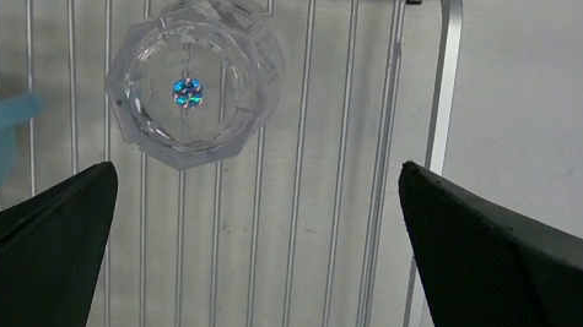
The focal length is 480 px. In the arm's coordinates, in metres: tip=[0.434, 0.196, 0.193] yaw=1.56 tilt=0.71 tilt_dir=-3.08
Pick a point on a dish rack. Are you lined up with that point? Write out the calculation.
Dish rack: pixel (216, 290)
Where the gripper would land if lowered straight down: (261, 120)
Offset right in the image: about -0.040 m
Offset up in the image: about -0.160 m
Image right, in the arm's axes = (cos(yaw), sin(yaw)) = (cos(1.56), sin(1.56)) = (0.011, 1.000)
Image up, in the arm's axes = (-sin(yaw), cos(yaw)) = (-1.000, 0.011)
Move = offset right * image right + offset up * image up = -0.040 * (0.011, 1.000) + (-0.160) * (-1.000, 0.011) = (0.160, -0.042) m
Goal = tip + move = (0.434, 0.196) + (0.160, -0.042) = (0.594, 0.154) m
Distance to move = sqrt(0.160^2 + (-0.042)^2) = 0.165 m
Lined up (within 0.02 m)? 0.165 >= 0.02, so no
